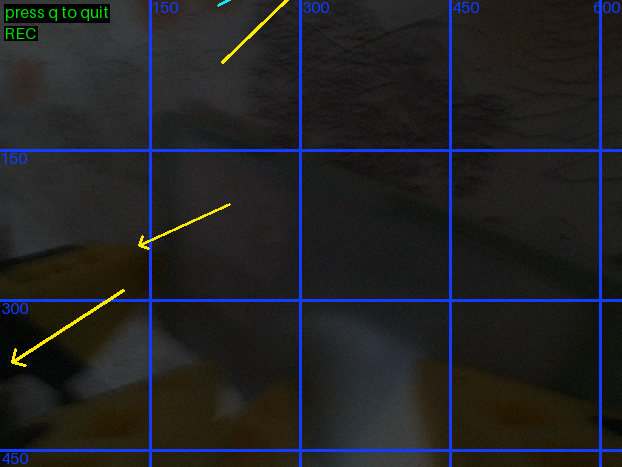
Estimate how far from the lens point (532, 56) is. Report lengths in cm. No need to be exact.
~7 cm.
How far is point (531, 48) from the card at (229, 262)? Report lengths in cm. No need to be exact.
~11 cm.
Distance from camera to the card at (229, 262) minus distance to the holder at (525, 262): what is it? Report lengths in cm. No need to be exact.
~6 cm.
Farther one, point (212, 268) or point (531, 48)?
Point (212, 268).
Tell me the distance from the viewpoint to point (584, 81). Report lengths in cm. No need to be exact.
~7 cm.
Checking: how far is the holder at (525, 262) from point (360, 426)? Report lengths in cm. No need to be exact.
~7 cm.
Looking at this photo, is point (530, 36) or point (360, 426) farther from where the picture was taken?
Point (360, 426).
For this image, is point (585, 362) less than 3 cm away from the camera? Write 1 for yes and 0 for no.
0
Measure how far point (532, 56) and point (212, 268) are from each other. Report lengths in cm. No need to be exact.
~12 cm.
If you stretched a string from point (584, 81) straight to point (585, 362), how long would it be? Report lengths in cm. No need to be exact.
~5 cm.
